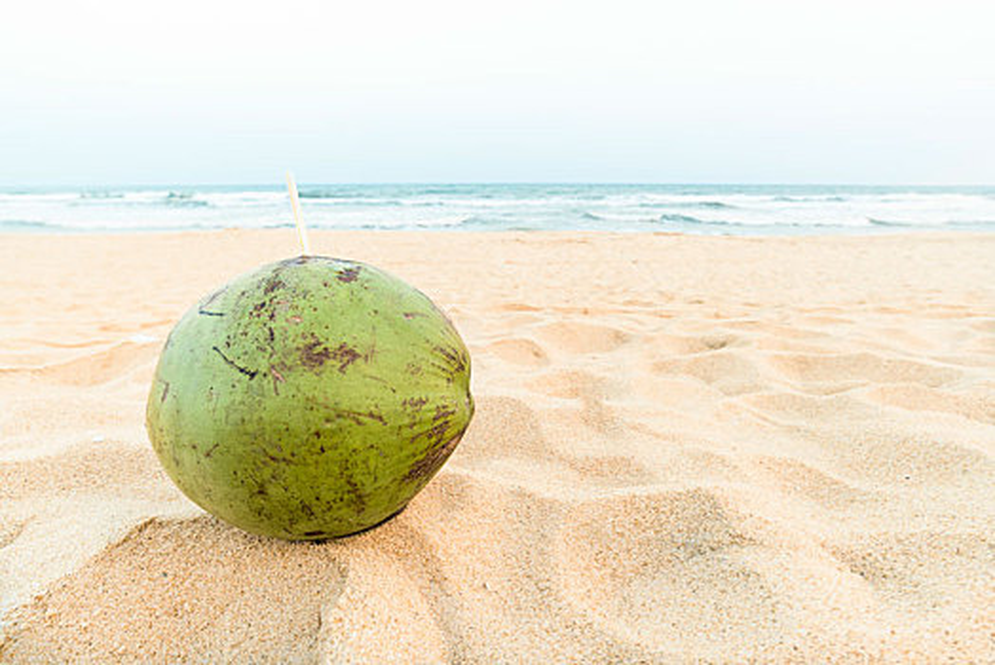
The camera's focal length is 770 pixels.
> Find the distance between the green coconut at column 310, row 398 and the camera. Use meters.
Looks like 0.46 m.
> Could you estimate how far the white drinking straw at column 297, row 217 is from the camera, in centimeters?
The camera is 56 cm from the white drinking straw at column 297, row 217.
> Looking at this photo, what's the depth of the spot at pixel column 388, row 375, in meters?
0.49 m, roughly.
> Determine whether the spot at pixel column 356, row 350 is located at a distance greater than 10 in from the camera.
Yes.
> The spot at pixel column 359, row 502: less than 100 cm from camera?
Yes.
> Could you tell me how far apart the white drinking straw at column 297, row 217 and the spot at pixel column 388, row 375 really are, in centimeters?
I'd say 15 cm.
